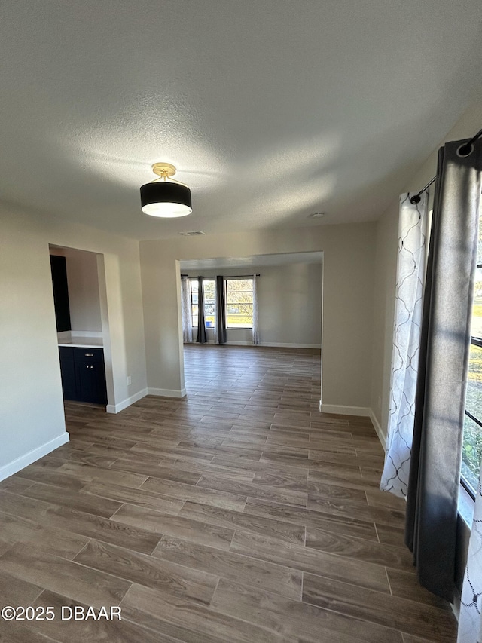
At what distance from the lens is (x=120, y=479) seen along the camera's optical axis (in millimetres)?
2234

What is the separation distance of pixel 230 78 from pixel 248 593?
7.89ft

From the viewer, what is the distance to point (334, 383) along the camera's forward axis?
11.1 ft

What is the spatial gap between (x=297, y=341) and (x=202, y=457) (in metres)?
5.72

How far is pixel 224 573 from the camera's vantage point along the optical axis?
1.45m

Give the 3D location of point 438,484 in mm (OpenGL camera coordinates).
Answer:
(967, -796, -1260)

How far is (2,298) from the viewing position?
2275mm

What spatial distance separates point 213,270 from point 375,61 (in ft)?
24.1

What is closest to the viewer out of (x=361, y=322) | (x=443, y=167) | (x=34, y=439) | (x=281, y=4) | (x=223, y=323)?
(x=281, y=4)

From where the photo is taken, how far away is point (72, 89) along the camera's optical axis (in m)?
1.05

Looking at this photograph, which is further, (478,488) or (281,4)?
(478,488)

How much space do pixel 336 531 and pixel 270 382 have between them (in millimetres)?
3069

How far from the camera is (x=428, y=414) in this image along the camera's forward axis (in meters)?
1.27

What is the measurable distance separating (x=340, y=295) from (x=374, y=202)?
115 cm

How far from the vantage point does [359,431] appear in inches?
116

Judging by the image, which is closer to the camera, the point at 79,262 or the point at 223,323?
the point at 79,262

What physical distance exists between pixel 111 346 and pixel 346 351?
10.2ft

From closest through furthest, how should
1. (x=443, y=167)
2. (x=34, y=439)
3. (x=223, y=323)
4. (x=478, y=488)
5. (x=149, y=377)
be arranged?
(x=478, y=488) → (x=443, y=167) → (x=34, y=439) → (x=149, y=377) → (x=223, y=323)

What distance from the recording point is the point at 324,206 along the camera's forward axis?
8.36 feet

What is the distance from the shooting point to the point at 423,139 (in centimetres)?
144

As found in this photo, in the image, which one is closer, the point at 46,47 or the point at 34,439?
the point at 46,47

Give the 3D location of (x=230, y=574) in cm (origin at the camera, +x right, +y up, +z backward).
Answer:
(-6, -141, -144)

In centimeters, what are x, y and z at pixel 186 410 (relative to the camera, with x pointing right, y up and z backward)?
(-77, -125, -362)
